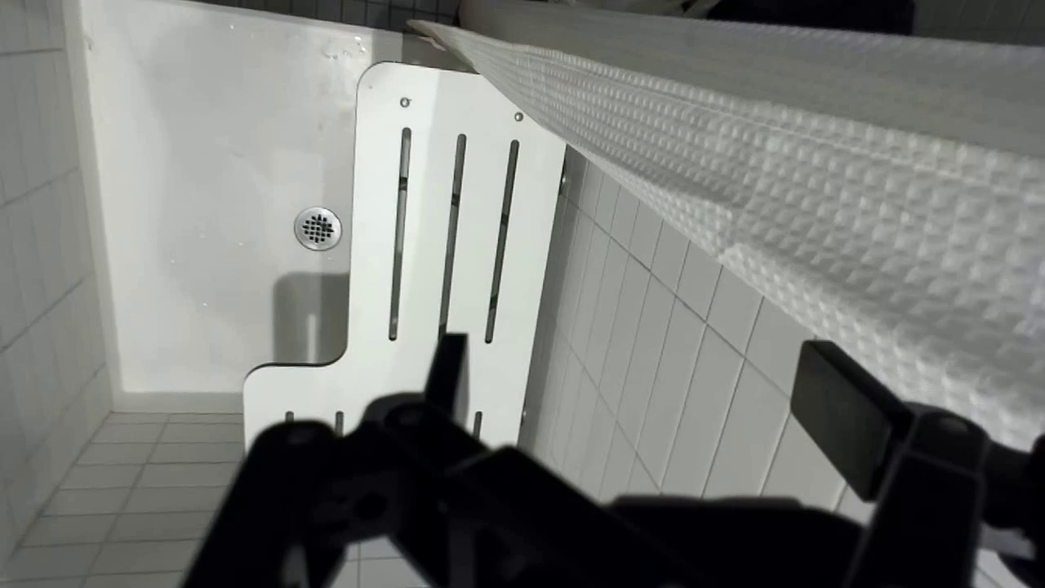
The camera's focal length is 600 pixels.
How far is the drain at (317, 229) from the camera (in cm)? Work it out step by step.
Physical span ≈ 10.6 cm
Edge pixels: (317, 207), (317, 250)
Apparent span = 250 − 207 = 43 px
Depth = focal length × physical span / apparent span = 600 × 10.6 / 43 = 147.9 cm
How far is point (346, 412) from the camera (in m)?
1.115
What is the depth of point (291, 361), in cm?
158.9
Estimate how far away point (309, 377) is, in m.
1.077
